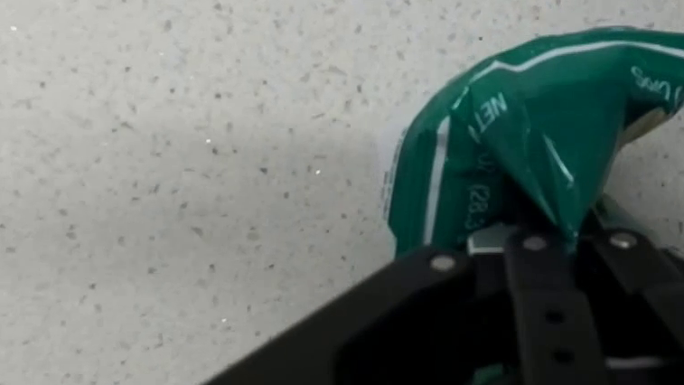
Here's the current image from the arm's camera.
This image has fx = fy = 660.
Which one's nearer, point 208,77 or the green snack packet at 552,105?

That would be the green snack packet at 552,105.

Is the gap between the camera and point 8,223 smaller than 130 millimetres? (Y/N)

N.

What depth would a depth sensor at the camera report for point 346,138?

Roughly 227 millimetres.

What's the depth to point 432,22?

The camera is 212 millimetres from point 432,22.

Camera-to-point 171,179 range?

Somewhere near 234 millimetres.

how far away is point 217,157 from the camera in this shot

Around 231 millimetres.

